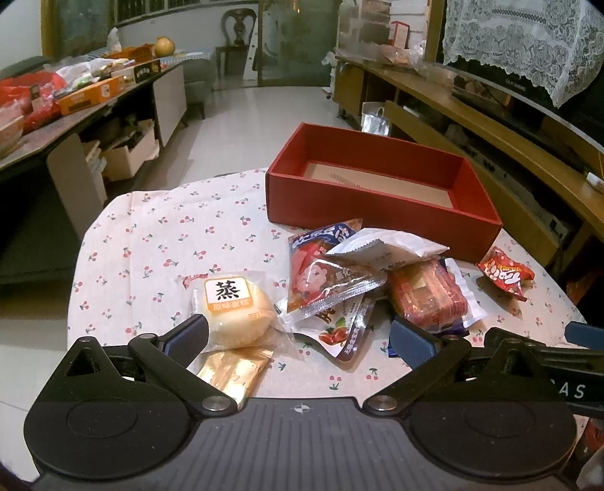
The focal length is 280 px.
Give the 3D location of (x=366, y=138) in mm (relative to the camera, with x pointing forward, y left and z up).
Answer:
(421, -102, 192)

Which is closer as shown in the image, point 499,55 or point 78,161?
point 78,161

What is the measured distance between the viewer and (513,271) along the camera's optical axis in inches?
11.20

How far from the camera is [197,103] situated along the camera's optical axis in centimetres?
141.0

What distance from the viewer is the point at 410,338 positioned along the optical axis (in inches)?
4.51

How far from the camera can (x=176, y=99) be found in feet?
3.549

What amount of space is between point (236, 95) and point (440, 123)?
1894 millimetres

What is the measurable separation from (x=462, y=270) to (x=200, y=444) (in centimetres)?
34.5

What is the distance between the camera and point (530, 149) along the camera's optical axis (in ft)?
1.245

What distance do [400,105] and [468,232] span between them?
0.661m

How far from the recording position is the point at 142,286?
261mm

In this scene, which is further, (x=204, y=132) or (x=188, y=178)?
(x=204, y=132)

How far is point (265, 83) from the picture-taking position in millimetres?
2264

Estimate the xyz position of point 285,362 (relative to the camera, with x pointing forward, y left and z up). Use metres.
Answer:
(0.221, 0.014, -0.087)

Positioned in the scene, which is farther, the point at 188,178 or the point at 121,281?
the point at 188,178

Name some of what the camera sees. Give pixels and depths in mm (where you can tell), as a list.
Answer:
- wrapped steamed bun (234, 306): 210 mm
- cluttered sideboard (76, 102)
- red wafer pack (427, 295): 224 mm
- small red bag (506, 272): 290 mm
- red cardboard box (381, 212): 302 mm
- gold packet (234, 370): 203 mm

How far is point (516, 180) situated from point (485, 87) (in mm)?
544

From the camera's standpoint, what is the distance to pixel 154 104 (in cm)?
80.3
